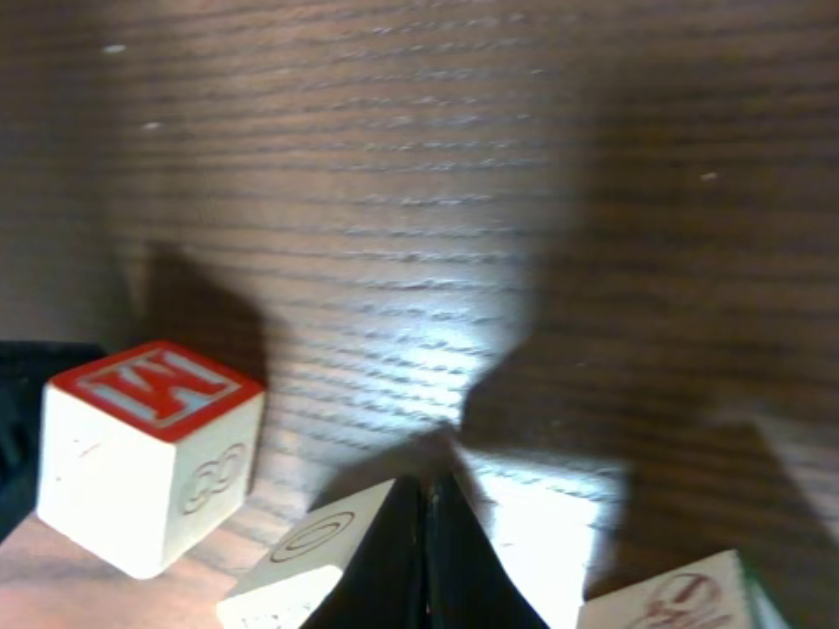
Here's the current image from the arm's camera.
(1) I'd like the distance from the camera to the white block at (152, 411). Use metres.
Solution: 0.103 metres
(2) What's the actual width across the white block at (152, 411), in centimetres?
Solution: 4.0 centimetres
